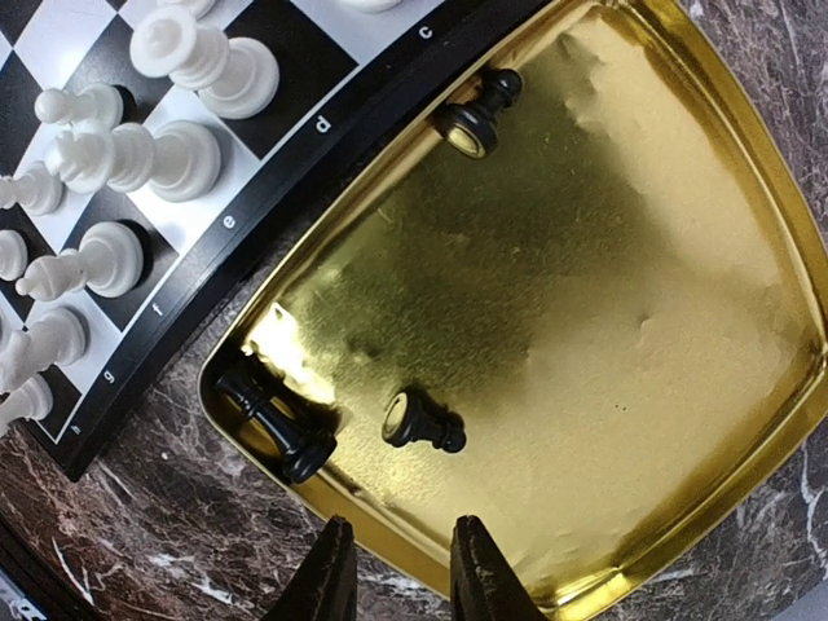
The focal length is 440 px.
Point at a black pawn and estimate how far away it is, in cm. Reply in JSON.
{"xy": [415, 419], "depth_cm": 11.7}
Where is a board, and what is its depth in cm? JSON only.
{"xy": [343, 57], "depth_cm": 8.7}
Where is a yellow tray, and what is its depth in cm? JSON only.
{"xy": [604, 287], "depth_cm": 11.6}
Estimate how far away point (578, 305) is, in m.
0.118
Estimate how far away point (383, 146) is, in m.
0.099
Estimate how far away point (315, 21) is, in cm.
8.5
